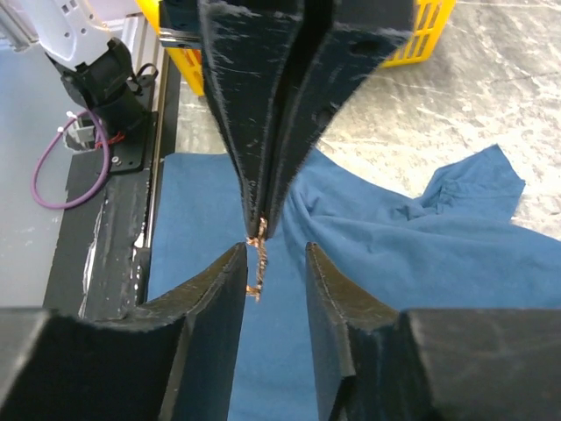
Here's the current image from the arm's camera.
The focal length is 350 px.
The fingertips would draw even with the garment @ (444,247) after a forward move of 0.082 m.
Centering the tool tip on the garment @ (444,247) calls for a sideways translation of 0.140 m right.
